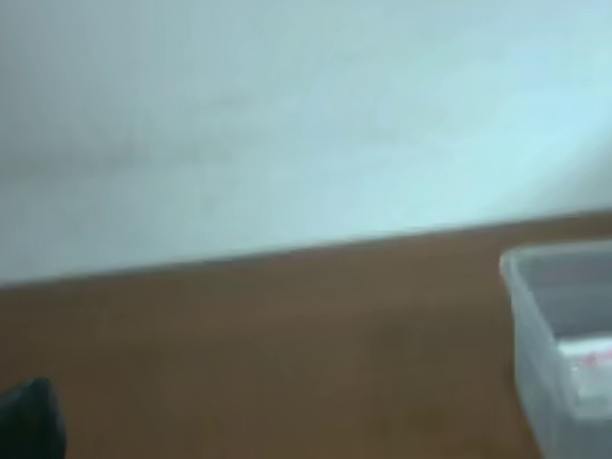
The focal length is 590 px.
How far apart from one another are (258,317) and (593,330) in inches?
11.11

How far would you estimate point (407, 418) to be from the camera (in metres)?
0.399

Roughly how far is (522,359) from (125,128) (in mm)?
439

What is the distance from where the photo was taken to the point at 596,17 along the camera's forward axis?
58.5 centimetres

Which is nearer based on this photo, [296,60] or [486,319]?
[486,319]

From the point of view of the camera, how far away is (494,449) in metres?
0.365

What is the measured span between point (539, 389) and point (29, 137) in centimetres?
52.6

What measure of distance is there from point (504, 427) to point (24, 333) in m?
0.430

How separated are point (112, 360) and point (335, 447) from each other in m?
0.219

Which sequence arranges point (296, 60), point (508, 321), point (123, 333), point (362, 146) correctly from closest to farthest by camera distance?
point (508, 321) < point (123, 333) < point (296, 60) < point (362, 146)

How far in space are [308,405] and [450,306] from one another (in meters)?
0.168

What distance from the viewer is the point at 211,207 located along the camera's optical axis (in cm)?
64.2

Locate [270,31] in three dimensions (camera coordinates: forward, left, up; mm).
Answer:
(576, 34, 197)

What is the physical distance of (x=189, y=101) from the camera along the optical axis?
0.598m

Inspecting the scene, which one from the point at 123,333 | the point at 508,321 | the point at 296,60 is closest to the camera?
the point at 508,321

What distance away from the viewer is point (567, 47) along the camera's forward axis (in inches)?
23.46

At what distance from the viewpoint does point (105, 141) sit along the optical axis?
0.608 m

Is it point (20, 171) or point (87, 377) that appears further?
point (20, 171)

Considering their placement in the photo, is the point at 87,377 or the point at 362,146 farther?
the point at 362,146

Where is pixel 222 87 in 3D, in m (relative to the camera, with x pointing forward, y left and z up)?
(0.595, 0.084, 0.145)

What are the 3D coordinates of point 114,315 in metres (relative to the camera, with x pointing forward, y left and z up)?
(0.574, 0.181, -0.081)

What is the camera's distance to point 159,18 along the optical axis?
0.567m

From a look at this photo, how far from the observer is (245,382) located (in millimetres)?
458
